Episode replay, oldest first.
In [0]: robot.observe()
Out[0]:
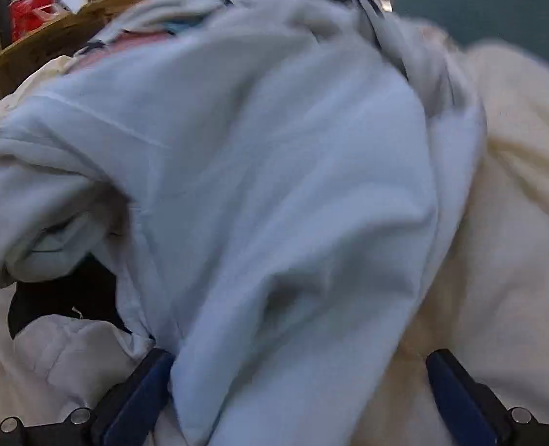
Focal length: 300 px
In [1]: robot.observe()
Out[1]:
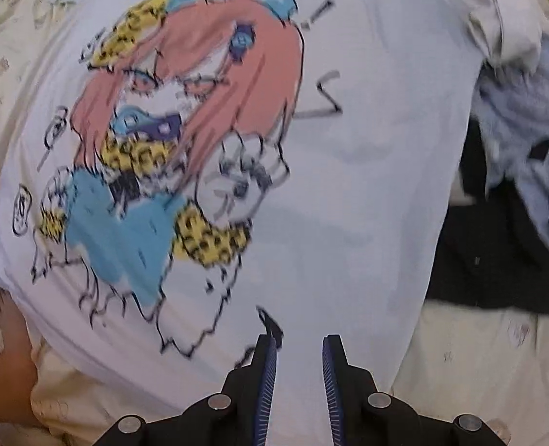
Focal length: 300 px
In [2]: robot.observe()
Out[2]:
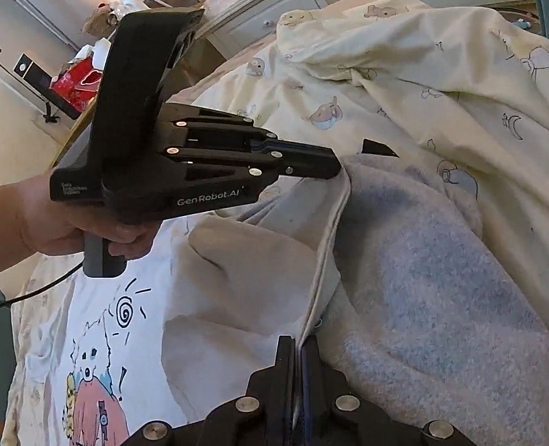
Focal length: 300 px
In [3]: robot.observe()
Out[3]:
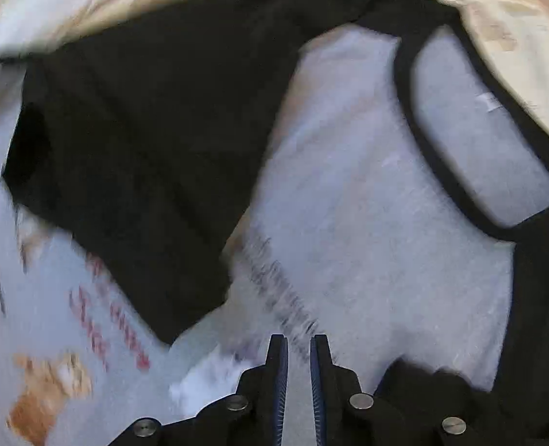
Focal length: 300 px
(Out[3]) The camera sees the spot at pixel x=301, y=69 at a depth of 17.2 cm.
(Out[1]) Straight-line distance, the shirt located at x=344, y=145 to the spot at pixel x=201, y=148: 12.4 cm.
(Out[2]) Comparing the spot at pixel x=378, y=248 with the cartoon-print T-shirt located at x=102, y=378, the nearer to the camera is the spot at pixel x=378, y=248.
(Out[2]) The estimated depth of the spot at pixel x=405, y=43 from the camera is 24.4 cm.
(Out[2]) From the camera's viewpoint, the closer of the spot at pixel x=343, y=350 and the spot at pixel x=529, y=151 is the spot at pixel x=343, y=350.
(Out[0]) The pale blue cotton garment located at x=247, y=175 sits 7.5 cm from the camera.
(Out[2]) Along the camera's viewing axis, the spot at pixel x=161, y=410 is 26.2 cm out.
